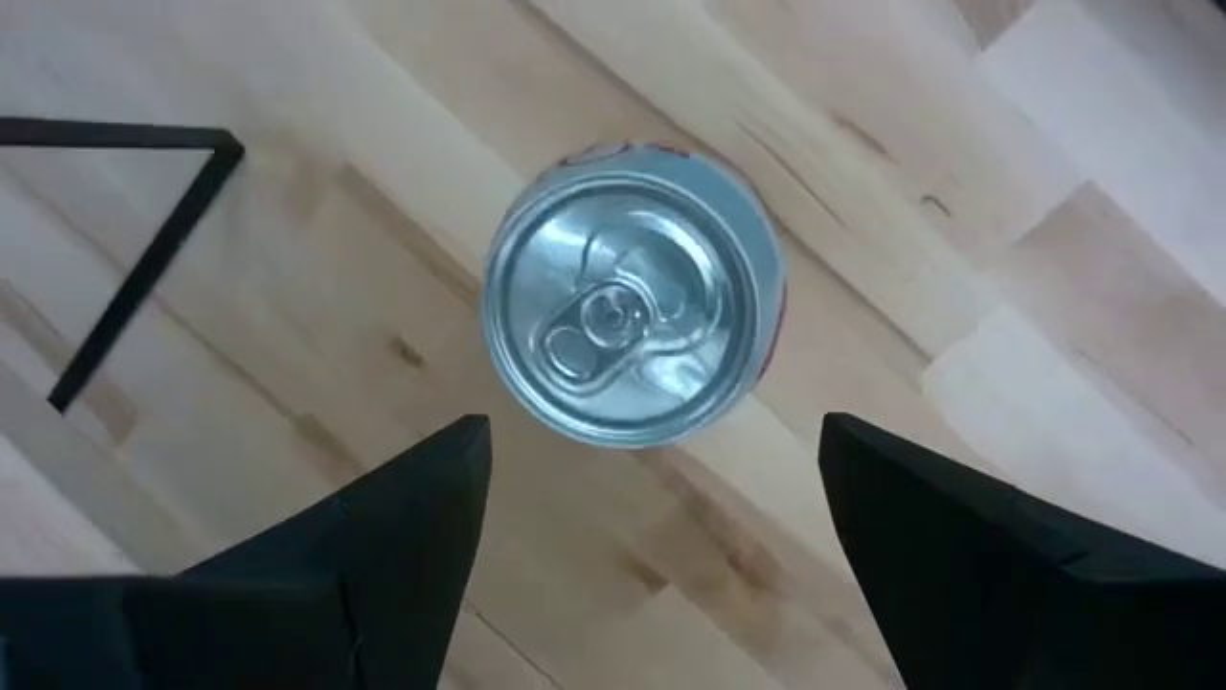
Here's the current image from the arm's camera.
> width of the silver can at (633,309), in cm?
5.9cm, roughly.
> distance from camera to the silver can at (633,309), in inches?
Around 4.8in.
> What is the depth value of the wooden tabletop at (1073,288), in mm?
213mm or so.
